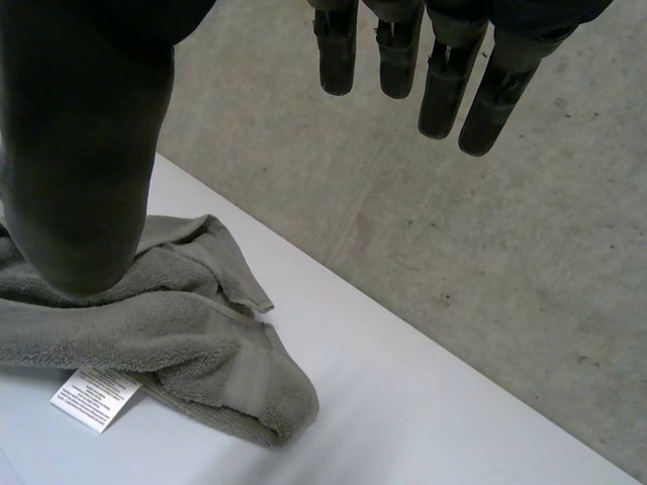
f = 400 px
Pixel x=293, y=149 is how far from the camera (m)? -> about 0.760 metres
Pixel x=511, y=336 is how far from the camera (m)? -> about 0.604 metres
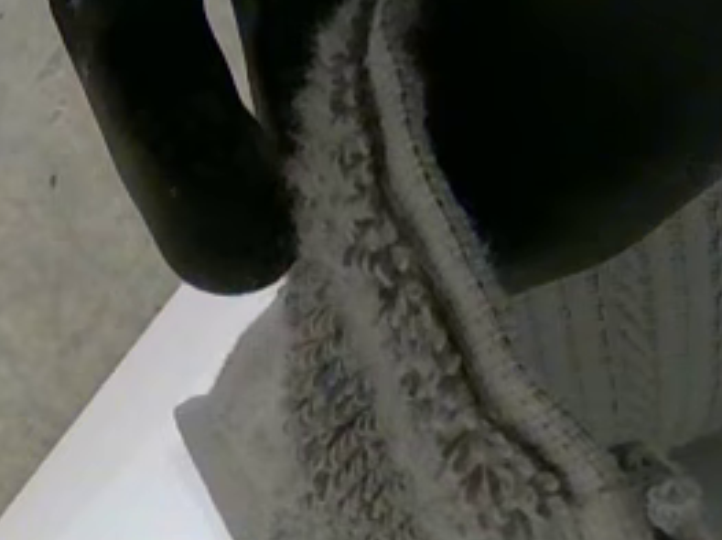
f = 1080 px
Pixel x=50, y=97 is how far from the camera (m)? -> about 0.632 metres
Pixel x=116, y=524 is how far from the camera (m)? -> about 0.453 metres
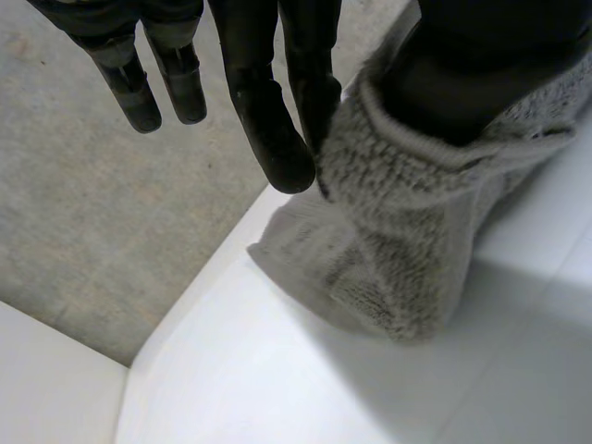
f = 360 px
Pixel x=110, y=133 is how far from the camera (m)? -> about 0.566 metres
Pixel x=58, y=253 is how far from the camera (m)? -> about 0.567 metres
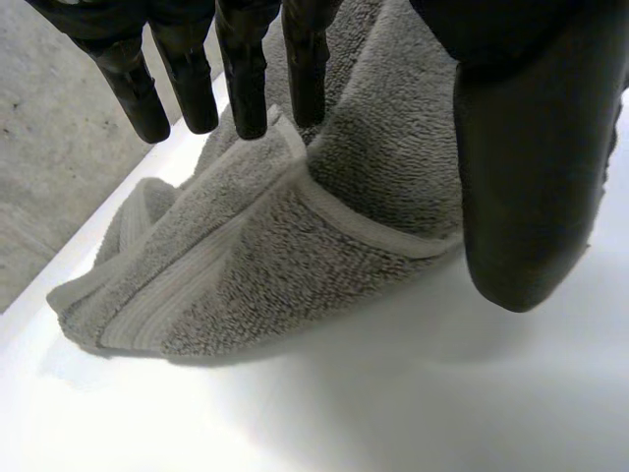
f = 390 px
Pixel x=55, y=203 is how far from the camera (m)? -> about 0.563 metres
Pixel x=29, y=442 is how far from the camera (m)? -> about 0.278 metres
